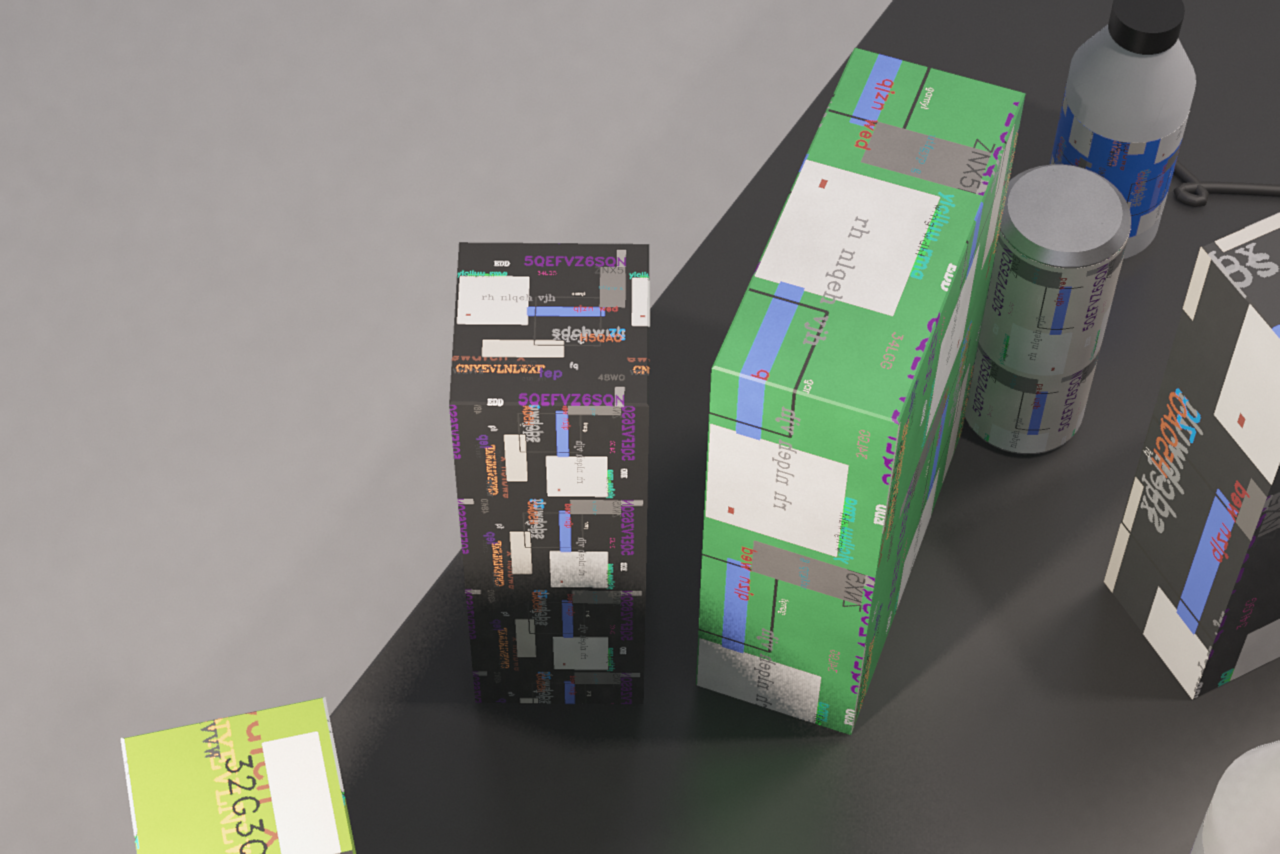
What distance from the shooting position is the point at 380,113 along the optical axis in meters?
2.122

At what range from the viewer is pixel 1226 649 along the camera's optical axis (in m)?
1.002

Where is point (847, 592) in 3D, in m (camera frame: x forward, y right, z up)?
(0.935, 0.076, -0.061)

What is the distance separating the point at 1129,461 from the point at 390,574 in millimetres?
861

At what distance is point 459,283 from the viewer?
0.889m

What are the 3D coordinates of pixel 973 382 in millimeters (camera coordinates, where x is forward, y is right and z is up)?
(1080, 141, 19)

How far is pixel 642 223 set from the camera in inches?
80.86

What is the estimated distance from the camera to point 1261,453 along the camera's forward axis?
900mm

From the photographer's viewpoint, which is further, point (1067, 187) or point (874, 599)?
point (1067, 187)

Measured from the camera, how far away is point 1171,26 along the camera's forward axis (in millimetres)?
1062

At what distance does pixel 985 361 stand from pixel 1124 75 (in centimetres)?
13.7

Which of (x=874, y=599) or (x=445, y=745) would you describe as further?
(x=445, y=745)

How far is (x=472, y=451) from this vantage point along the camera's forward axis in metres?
0.881

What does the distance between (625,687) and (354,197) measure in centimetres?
111.8

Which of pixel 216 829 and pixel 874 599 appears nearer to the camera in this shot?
pixel 216 829

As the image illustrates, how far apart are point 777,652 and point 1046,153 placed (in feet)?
1.092

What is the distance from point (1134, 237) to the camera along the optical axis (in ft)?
3.775
